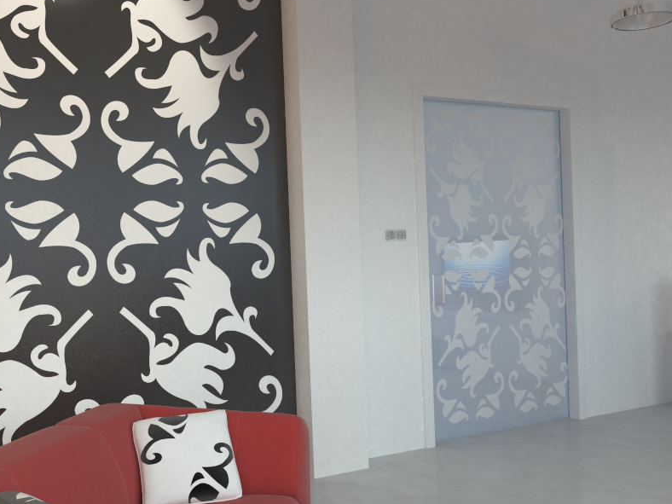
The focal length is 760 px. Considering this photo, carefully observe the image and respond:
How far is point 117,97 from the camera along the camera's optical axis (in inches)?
168

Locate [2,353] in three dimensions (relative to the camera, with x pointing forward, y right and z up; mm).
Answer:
(3921, -1762, -537)

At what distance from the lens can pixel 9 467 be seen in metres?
2.34

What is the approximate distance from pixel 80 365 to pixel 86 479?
5.16 ft

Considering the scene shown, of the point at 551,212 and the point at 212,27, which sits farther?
the point at 551,212

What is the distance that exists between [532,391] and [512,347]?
415 mm

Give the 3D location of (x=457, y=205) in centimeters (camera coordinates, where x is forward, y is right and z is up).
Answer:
(563, 89, 34)

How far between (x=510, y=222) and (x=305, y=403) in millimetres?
2271

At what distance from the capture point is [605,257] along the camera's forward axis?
6.28 m

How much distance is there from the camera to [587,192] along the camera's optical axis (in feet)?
20.3

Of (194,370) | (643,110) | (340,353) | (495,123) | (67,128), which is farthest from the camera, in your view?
(643,110)

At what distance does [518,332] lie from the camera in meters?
5.90

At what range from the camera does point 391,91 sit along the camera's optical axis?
5.24 meters

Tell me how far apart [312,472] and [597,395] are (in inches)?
109

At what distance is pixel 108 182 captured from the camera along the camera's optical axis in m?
4.23

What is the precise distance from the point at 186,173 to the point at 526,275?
2.88m

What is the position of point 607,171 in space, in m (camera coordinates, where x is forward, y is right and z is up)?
(6.32, 2.22, 0.65)

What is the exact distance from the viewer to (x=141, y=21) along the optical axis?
4.36 meters

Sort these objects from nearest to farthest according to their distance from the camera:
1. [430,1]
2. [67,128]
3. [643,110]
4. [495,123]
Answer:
[67,128]
[430,1]
[495,123]
[643,110]

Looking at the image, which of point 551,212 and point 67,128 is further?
point 551,212

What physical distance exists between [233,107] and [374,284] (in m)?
1.50

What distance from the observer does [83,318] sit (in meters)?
4.14

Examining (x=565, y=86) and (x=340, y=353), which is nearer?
(x=340, y=353)
